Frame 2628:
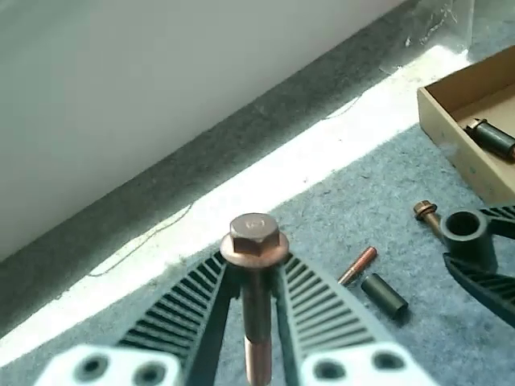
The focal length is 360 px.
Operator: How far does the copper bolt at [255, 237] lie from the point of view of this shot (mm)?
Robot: Approximately 103 millimeters
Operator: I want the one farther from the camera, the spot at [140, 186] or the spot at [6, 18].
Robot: The spot at [140, 186]
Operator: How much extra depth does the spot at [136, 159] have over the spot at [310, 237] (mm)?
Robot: Approximately 151 millimeters
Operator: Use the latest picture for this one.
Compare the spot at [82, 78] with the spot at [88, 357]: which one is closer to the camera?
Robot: The spot at [88, 357]
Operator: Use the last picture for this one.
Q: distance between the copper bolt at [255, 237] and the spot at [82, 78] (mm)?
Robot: Approximately 397 millimeters
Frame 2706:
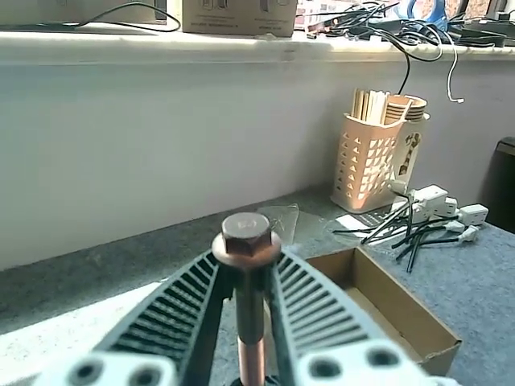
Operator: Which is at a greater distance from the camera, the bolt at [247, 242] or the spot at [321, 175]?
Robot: The spot at [321, 175]
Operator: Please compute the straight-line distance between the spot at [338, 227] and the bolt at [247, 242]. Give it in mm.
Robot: Approximately 501 millimeters
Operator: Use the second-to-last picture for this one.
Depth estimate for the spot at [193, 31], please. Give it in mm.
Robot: Approximately 432 millimeters
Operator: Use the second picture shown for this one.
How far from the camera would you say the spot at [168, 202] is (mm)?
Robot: Approximately 548 millimeters
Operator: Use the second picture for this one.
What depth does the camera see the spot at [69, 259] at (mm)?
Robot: Approximately 484 millimeters
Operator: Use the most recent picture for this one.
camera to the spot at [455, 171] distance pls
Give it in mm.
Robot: Approximately 1047 millimeters
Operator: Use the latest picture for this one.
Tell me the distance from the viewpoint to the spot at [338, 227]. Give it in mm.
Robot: Approximately 594 millimeters
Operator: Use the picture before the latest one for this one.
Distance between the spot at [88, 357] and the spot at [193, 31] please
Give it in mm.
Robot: Approximately 425 millimeters
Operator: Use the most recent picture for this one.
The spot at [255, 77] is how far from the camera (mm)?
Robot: Approximately 559 millimeters
